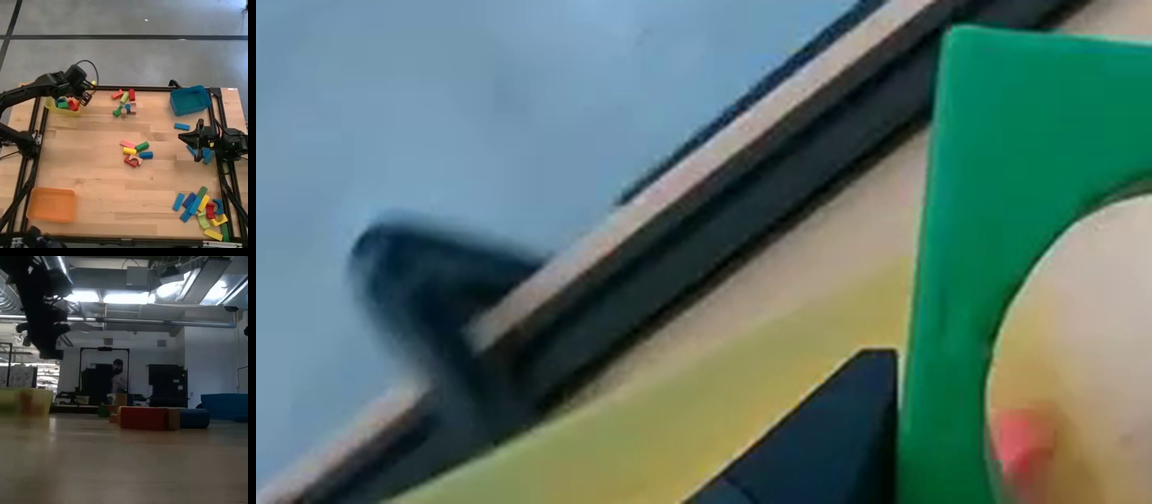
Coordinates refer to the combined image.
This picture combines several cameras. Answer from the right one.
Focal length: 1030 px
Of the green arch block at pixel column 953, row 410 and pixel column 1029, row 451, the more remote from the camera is pixel column 1029, row 451.
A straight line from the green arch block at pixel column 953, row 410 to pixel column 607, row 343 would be 22.3 cm long.
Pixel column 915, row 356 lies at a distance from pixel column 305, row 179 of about 153.7 cm.
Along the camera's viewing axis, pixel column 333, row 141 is 151.3 cm out.
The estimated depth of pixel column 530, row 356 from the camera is 31.0 cm.
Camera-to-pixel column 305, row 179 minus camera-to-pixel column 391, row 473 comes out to 119.8 cm.
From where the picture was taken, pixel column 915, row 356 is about 8.7 cm away.
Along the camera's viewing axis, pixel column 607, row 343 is 30.3 cm out.
